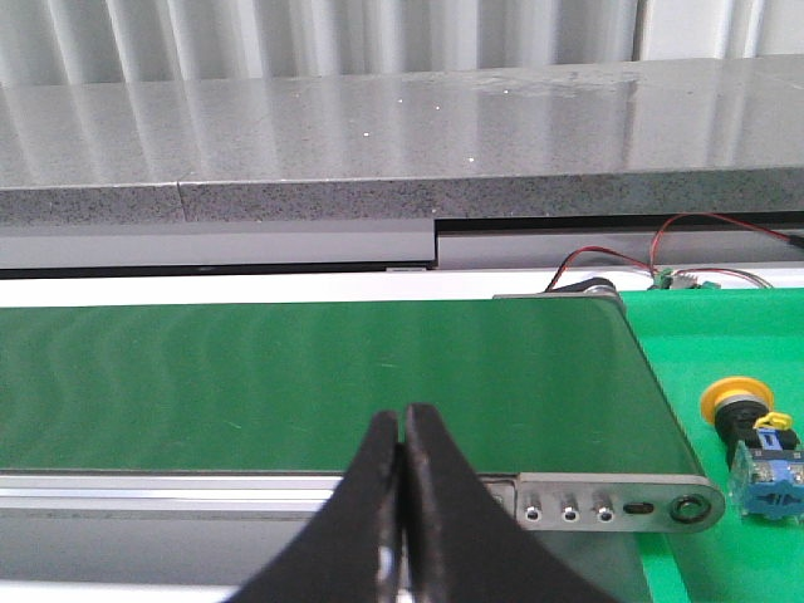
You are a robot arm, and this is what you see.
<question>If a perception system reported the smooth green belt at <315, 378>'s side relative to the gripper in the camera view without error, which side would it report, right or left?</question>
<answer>Left.</answer>
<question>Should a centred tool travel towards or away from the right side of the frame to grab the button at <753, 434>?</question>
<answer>Towards.</answer>
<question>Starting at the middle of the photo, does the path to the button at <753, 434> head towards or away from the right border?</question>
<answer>Towards.</answer>
